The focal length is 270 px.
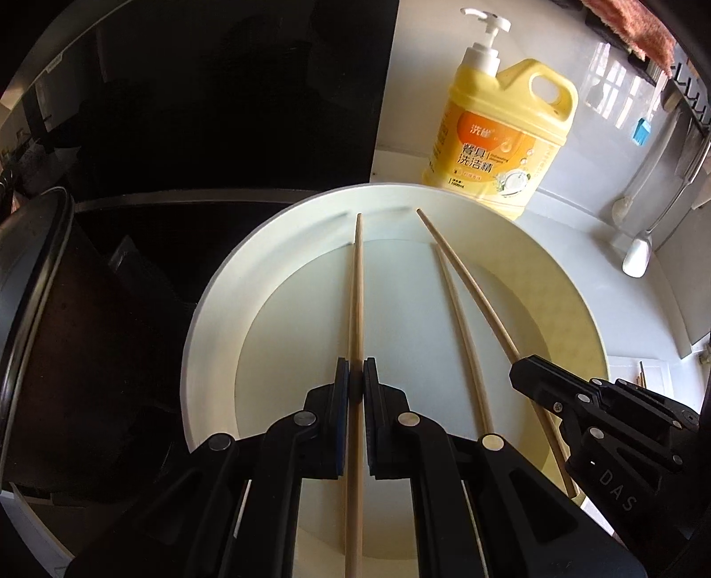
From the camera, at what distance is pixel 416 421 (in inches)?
3.00

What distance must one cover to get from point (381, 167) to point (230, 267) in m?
0.263

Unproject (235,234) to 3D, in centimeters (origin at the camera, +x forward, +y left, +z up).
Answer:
(26.7, 12.8, 6.7)

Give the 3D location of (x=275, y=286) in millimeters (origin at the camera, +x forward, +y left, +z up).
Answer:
(206, 62, 9)

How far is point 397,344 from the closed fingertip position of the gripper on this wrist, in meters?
0.070

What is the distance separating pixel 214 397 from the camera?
13.5 centimetres

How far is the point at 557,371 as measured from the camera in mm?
104

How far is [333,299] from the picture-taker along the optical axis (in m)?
0.207

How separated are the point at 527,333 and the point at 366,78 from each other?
10.55 inches

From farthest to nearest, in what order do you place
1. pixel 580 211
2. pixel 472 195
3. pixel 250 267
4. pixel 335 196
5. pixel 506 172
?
pixel 580 211 > pixel 472 195 > pixel 506 172 > pixel 335 196 > pixel 250 267

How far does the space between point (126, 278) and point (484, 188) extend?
1.184 ft

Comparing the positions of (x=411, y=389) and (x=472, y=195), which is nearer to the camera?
(x=411, y=389)

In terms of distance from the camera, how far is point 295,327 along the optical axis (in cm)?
19.2

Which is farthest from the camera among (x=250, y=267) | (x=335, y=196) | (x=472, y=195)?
(x=472, y=195)

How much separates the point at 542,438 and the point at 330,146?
1.085 ft

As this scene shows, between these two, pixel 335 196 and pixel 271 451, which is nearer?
pixel 271 451

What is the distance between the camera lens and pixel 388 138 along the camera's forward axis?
12.17 inches

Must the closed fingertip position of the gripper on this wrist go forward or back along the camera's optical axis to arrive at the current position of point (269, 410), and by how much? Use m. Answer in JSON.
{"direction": "forward", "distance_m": 0.030}

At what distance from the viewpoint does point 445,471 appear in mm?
56

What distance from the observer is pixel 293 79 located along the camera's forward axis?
0.599 ft

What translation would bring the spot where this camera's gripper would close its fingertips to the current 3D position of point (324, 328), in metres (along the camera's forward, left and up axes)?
(0.064, 0.022, 0.012)

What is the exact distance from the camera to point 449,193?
20.7cm

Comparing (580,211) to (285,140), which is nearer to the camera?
(285,140)

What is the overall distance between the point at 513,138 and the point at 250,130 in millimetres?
263

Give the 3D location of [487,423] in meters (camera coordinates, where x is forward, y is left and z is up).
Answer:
(0.165, -0.095, -0.091)

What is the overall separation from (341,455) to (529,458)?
182 mm

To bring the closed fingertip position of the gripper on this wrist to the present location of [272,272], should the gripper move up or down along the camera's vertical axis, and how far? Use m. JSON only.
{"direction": "up", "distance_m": 0.053}
